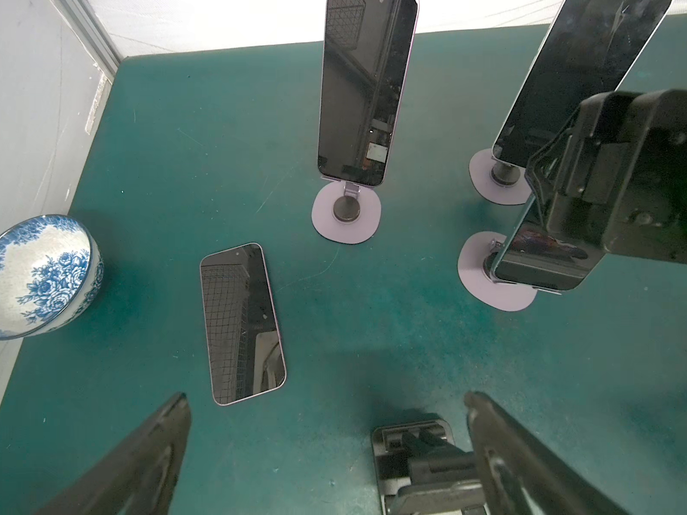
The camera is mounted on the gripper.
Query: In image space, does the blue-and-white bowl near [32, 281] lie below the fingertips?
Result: No.
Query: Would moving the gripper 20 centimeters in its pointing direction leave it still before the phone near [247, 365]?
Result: No
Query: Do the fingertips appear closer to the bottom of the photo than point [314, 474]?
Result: No.
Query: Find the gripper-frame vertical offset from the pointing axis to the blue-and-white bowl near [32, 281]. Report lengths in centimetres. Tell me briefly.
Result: You'd move 8.4 centimeters down.
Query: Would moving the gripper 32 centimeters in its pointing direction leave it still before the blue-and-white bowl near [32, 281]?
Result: No
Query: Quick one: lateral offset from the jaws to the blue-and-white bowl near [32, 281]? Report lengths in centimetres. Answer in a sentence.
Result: The side offset from the fingertips to the blue-and-white bowl near [32, 281] works out to 31.9 centimeters to the left.
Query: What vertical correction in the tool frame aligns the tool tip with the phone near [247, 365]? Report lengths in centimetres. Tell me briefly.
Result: You'd move 13.1 centimeters down.
